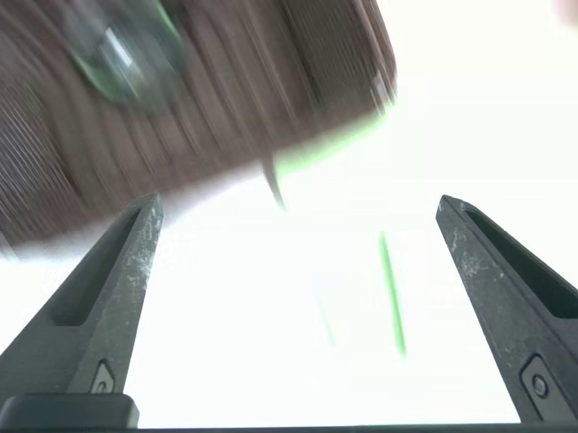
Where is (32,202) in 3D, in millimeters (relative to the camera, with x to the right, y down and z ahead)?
(-189, -10, 277)

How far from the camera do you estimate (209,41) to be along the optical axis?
33.8cm

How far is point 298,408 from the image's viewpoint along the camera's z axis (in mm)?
327

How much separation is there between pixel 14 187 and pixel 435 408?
0.373 m

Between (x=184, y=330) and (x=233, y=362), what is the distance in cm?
5.0

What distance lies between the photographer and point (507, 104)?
1.145ft

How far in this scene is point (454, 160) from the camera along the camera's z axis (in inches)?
13.55

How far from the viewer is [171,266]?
1.100 feet

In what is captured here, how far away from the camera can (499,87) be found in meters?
0.350

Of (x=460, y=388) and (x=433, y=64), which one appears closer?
(x=460, y=388)

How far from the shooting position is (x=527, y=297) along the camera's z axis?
0.079 meters

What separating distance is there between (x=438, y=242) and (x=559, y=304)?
269 mm

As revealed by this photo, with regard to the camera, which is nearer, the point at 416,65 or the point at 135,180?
the point at 135,180

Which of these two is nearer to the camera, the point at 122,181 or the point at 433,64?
the point at 122,181

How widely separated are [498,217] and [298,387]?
0.225 meters

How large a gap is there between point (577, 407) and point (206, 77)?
333 mm

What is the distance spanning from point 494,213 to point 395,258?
9.5cm

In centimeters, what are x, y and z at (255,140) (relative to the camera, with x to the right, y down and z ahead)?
(-2.9, -6.5, 33.4)

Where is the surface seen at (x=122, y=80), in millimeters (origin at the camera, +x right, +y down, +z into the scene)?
(-144, -118, 329)

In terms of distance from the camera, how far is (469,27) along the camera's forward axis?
35.8cm

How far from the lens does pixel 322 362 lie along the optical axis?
12.99 inches
